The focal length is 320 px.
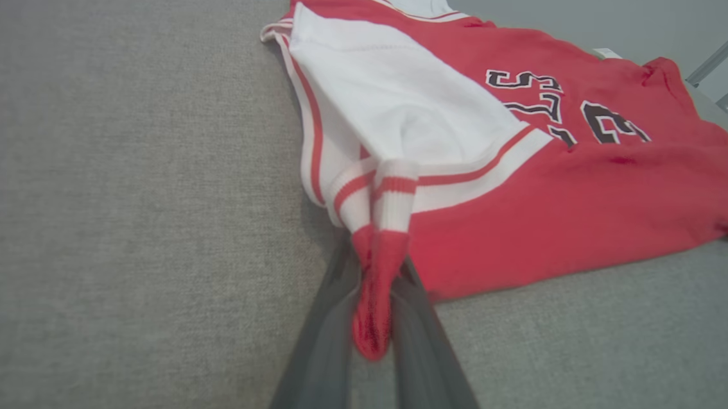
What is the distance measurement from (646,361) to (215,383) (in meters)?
0.175

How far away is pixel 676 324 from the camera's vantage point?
0.488 feet

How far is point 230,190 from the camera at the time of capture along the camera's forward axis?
127 millimetres

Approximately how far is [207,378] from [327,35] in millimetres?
153

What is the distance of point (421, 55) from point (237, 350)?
5.93 inches

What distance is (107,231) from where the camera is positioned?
0.109 m

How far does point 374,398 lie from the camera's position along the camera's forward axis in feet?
0.339

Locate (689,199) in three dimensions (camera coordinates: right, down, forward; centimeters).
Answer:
(19.7, -0.3, 17.9)

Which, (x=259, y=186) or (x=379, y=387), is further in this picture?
(x=259, y=186)

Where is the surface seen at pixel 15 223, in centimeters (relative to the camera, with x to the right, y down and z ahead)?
(-11.6, 0.6, 10.3)

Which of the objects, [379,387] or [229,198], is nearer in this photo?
[379,387]

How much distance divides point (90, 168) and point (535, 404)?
18.6cm

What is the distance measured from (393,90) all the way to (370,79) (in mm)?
11

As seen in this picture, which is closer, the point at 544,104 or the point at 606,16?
the point at 544,104

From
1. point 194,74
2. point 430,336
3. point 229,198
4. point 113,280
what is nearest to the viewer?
point 430,336

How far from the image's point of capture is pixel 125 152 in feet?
0.410

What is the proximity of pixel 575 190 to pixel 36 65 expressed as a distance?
0.267 meters

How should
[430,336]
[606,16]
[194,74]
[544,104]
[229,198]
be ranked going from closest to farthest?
[430,336] < [229,198] < [194,74] < [544,104] < [606,16]

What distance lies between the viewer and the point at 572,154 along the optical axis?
0.548 ft

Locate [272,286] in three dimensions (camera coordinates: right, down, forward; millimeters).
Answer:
(-32, 29, 113)

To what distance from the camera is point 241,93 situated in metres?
0.157

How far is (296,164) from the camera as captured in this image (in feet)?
0.462

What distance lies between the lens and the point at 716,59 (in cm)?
89.3
